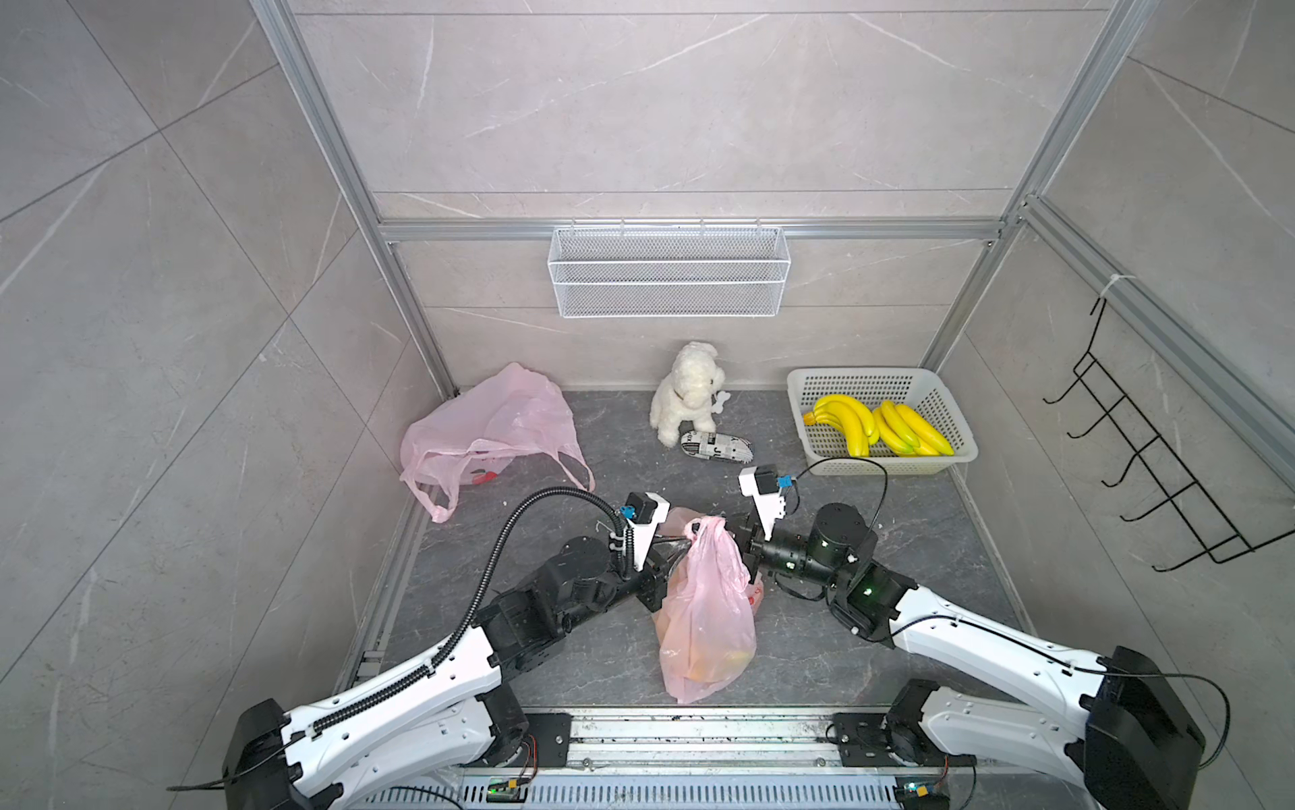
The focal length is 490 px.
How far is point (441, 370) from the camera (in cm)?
119.9
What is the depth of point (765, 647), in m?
0.844
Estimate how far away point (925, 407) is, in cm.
113.1
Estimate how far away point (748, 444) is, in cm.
108.6
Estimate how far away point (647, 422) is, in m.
1.152
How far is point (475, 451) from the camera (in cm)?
97.1
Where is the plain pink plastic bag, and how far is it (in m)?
(470, 433), 1.025 m
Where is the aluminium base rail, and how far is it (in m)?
(552, 754), 0.740 m
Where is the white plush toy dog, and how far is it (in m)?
(686, 393), 0.994 m
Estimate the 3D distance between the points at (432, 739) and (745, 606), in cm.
42.1
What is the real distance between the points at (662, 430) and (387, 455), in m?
0.576
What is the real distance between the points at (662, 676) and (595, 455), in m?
0.501
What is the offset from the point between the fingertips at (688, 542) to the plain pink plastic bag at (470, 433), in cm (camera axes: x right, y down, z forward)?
-43.6, -15.2, 32.9
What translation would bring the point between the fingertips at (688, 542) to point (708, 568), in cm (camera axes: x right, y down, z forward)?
2.4, 2.7, -3.4
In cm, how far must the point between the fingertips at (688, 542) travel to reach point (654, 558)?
9.2
